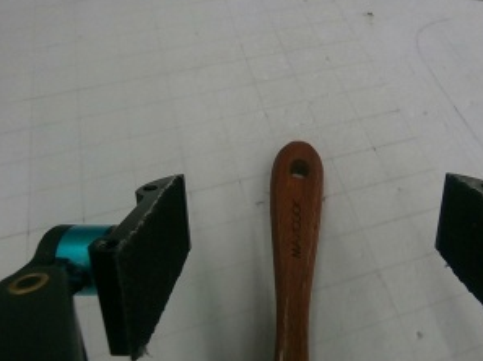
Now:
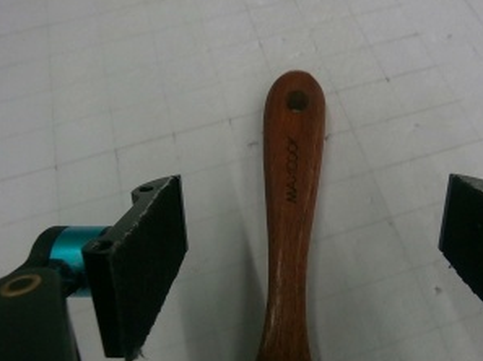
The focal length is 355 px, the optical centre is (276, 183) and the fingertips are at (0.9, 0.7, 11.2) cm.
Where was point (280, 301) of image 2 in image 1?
[287, 344]
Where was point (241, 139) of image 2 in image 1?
[250, 197]
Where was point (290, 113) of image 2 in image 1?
[294, 179]
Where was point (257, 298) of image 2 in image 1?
[266, 341]
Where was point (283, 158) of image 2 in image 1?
[289, 219]
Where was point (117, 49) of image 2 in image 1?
[140, 113]
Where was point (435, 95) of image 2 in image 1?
[414, 163]
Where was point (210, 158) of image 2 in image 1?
[223, 214]
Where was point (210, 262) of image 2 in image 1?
[223, 309]
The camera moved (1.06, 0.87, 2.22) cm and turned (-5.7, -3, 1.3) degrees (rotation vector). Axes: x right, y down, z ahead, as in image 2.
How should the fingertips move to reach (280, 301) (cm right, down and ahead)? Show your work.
In image 1: (287, 344)
Lens distortion: small
Without the rotation = (287, 344) rotated by (5.7, 3, -1.3) degrees = (308, 303)
Parallax in x = 308 − 280 = 28 px
Pixels from centre = 308 − 276 = 32 px
Depth = (focal length × move right − pixels from centre × move ahead) ÷ parallax = (355 × 1.06 − 32 × 2.22) ÷ 28 = (376.3 − 71.04) ÷ 28 = 305.26 ÷ 28 = 10.9 cm
Right of the camera = (x − centre x) × depth ÷ focal length = (280 − 276) × 10.9 ÷ 355 = 0.1 cm
Down from the camera = (y − centre y) × depth ÷ focal length = (301 − 183) × 10.9 ÷ 355 = 3.6 cm
Offset = (right, down, depth) − fingertips = (0.1, 3.6, 10.9) − (0.9, 0.7, 11.2) = (-0.8, 2.9, -0.3) cm
Between the fingers? no
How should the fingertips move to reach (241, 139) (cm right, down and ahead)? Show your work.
In image 1: (250, 197)
Lens distortion: small
Without the rotation = (250, 197) rotated by (5.7, 3, -1.3) degrees = (269, 162)
Parallax in x = 269 − 241 = 28 px
Pixels from centre = 269 − 276 = -7 px
Depth = (focal length × move right − pixels from centre × move ahead) ÷ parallax = (355 × 1.06 − (-7) × 2.22) ÷ 28 = (376.3 − (-15.54)) ÷ 28 = 391.84 ÷ 28 = 14.0 cm
Right of the camera = (x − centre x) × depth ÷ focal length = (241 − 276) × 14.0 ÷ 355 = -1.4 cm
Down from the camera = (y − centre y) × depth ÷ focal length = (139 − 183) × 14.0 ÷ 355 = -1.7 cm
Offset = (right, down, depth) − fingertips = (-1.4, -1.7, 14.0) − (0.9, 0.7, 11.2) = (-2.3, -2.4, 2.8) cm
Between the fingers? no
